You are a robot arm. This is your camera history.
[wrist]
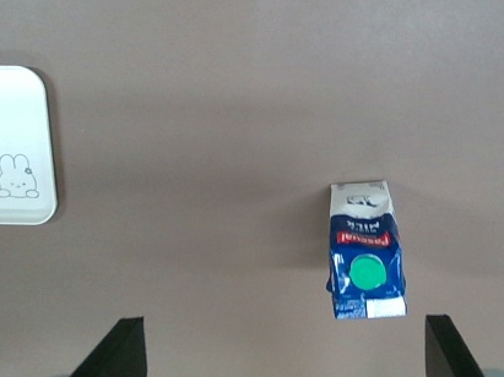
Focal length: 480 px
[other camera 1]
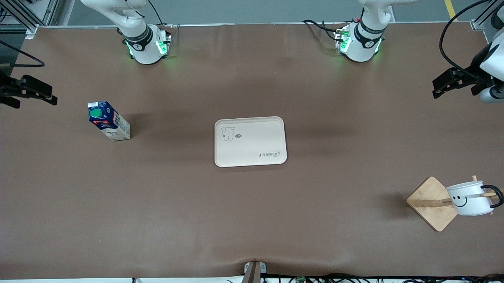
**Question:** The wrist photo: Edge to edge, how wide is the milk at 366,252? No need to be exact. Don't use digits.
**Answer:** seven centimetres

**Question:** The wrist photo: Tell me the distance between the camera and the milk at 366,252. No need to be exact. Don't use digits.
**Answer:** forty-six centimetres

